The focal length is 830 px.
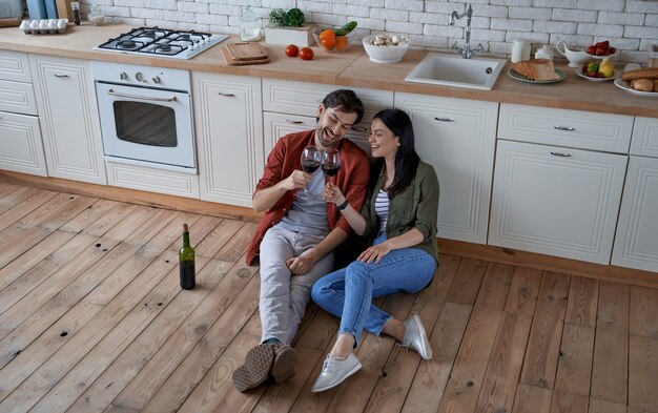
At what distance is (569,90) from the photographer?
3783mm

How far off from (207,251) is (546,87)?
1.87 m

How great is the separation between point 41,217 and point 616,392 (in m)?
3.14

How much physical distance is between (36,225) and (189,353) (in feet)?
5.20

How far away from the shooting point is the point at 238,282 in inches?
157

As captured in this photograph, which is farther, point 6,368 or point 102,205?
point 102,205

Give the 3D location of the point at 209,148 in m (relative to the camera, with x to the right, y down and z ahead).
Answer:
(-0.64, -0.31, 4.41)

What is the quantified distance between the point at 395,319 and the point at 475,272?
2.35 feet

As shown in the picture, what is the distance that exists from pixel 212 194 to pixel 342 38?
1103 mm

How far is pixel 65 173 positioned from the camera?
483cm

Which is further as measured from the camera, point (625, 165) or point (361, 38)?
point (361, 38)

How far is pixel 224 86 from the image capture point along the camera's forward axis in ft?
13.9

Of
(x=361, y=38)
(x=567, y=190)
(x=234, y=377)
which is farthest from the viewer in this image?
(x=361, y=38)

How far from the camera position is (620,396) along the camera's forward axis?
3213 mm

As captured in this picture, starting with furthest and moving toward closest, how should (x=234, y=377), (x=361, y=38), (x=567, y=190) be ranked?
(x=361, y=38) → (x=567, y=190) → (x=234, y=377)

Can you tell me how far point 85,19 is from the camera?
5066 mm

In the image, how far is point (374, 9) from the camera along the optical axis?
4.47 metres

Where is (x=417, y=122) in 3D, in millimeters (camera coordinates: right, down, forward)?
(425, -402, 3953)

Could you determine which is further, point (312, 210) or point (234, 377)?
point (312, 210)

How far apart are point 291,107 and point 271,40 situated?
576 millimetres

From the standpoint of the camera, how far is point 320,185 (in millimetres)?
3928

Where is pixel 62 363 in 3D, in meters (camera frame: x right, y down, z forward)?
(-1.09, 0.64, 3.38)

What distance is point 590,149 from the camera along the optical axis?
373 cm
